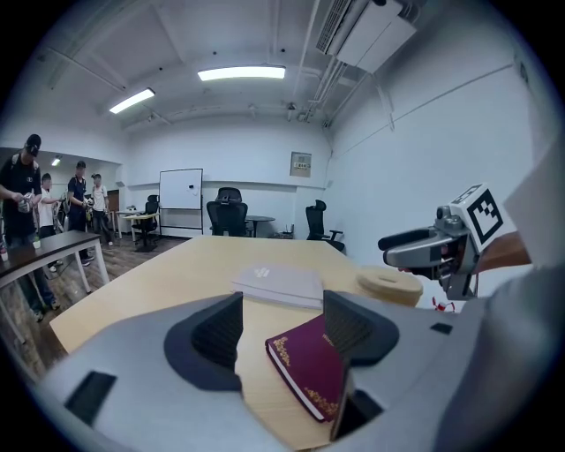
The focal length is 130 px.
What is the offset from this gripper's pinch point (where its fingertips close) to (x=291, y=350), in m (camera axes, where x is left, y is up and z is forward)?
(-0.006, -0.139, 0.051)

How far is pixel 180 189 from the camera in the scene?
2512 mm

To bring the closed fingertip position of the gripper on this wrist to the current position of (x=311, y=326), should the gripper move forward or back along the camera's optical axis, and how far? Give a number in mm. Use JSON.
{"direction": "forward", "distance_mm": 104}

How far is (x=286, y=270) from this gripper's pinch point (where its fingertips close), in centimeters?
35.1

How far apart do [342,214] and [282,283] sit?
2.240 metres

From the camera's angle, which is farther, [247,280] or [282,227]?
[282,227]

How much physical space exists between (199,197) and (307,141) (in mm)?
2714

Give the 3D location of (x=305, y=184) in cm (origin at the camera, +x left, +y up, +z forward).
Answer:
(-49.4, 96.9, 287.5)

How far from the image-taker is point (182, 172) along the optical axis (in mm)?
2444

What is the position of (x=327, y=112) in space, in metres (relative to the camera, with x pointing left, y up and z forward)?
(-0.936, 2.440, 2.228)

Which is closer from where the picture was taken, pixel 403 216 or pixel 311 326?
pixel 311 326

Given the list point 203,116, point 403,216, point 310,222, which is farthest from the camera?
point 203,116

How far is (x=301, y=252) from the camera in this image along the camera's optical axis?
0.773 m

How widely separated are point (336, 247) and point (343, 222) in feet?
1.697

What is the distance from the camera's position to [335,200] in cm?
257.3

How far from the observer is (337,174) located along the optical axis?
2.447 metres

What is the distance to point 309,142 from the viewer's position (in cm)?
269.3

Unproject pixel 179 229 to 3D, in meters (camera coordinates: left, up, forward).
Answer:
(2.572, -0.070, 2.827)

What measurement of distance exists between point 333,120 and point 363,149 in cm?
142.4

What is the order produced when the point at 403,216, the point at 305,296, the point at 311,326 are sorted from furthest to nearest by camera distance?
the point at 403,216, the point at 305,296, the point at 311,326

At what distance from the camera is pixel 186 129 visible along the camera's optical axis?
239.7 cm

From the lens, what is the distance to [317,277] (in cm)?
41.1

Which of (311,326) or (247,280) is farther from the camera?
(247,280)

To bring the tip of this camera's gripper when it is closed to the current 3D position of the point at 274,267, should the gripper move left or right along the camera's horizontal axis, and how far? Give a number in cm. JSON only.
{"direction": "left", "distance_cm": 3.7}

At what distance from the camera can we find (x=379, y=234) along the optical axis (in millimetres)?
1427

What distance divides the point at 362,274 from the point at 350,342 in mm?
353

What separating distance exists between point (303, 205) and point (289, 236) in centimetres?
77.4
